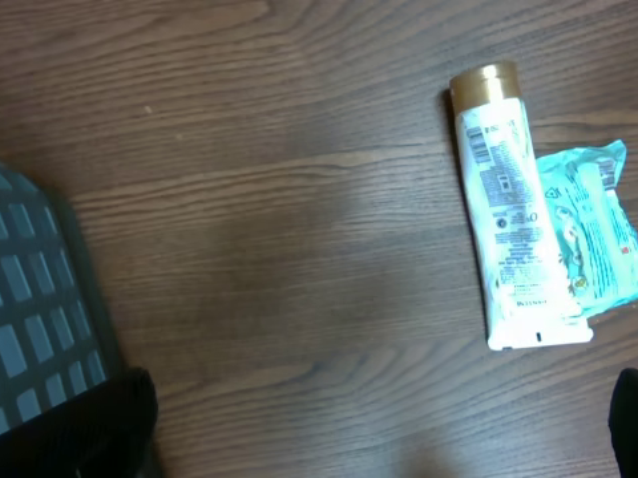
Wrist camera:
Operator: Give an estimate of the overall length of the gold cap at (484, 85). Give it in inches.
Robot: 1.8 inches
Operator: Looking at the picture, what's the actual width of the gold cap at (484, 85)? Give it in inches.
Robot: 1.0 inches
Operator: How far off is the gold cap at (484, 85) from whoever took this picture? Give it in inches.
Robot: 11.5 inches
